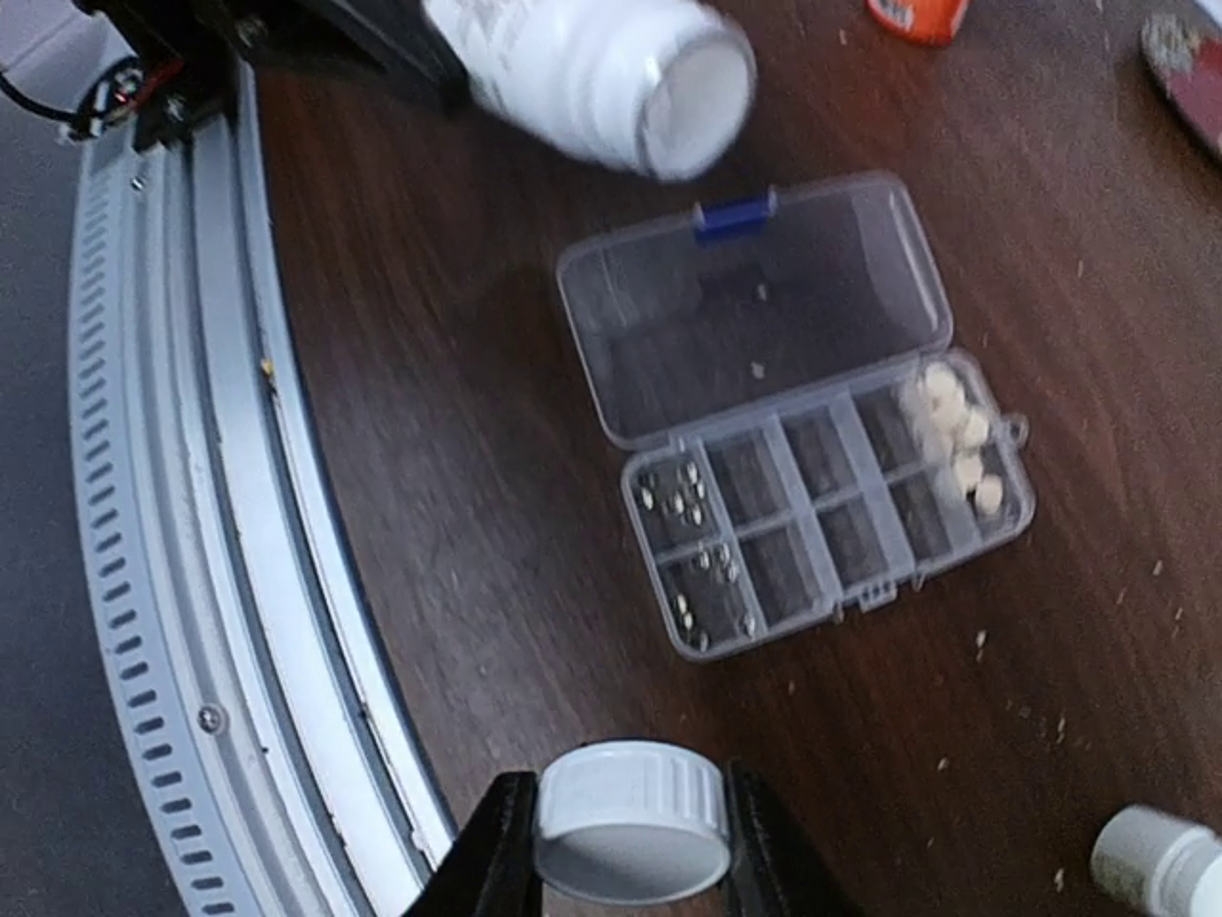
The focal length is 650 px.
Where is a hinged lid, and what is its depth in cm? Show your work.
Position in the image: (711, 314)
Opposite edges: (724, 210), (786, 396)
Size in pixels = √((786 − 724)² + (396 − 210)²) = 196 px
True size ≈ 6.7 cm
Distance from the camera = focal length × true size / size in pixels = 650 × 6.7 / 196 = 22.2 cm
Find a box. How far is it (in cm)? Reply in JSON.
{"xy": [760, 339], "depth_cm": 22.2}
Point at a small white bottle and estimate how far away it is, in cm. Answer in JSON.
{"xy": [631, 85], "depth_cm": 7.7}
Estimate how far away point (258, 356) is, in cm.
23.3
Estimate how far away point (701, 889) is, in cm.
8.0
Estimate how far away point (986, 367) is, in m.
0.22
